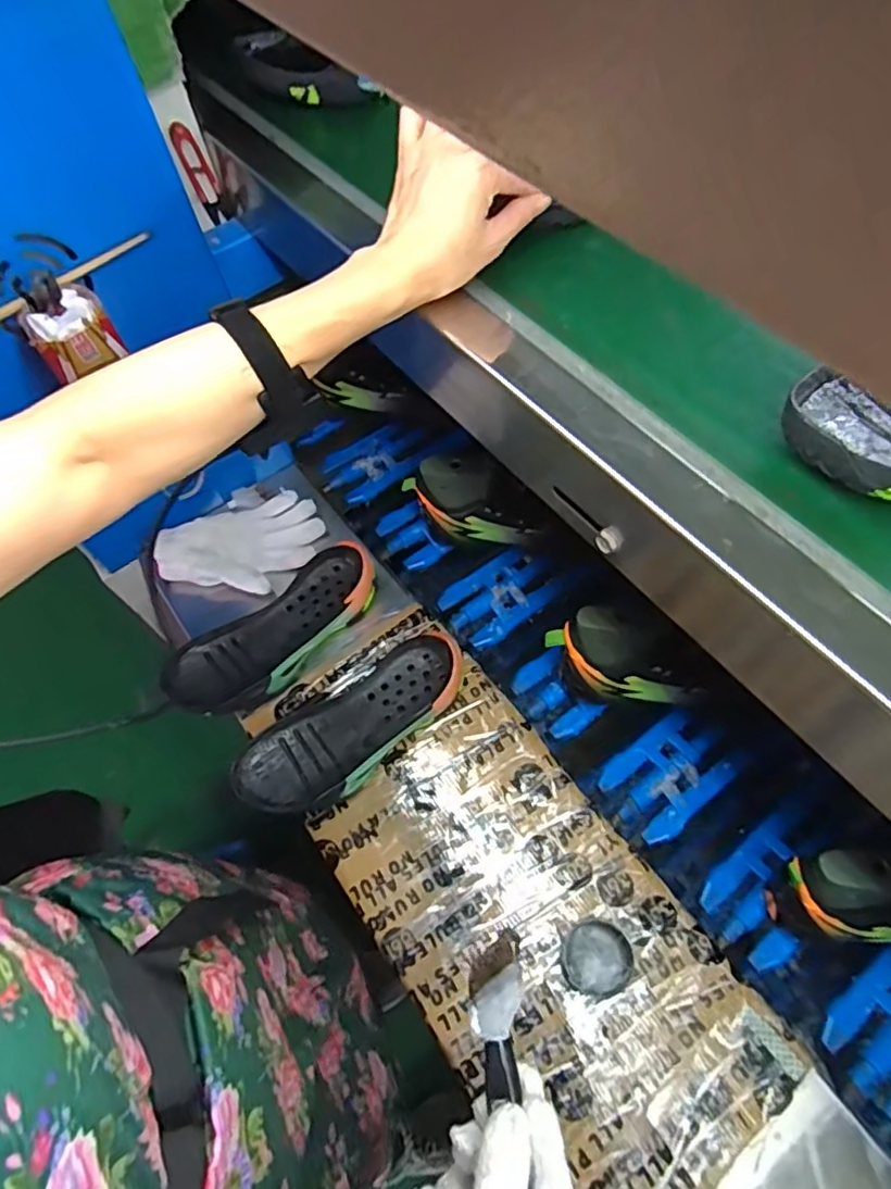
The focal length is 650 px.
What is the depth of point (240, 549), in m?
0.79
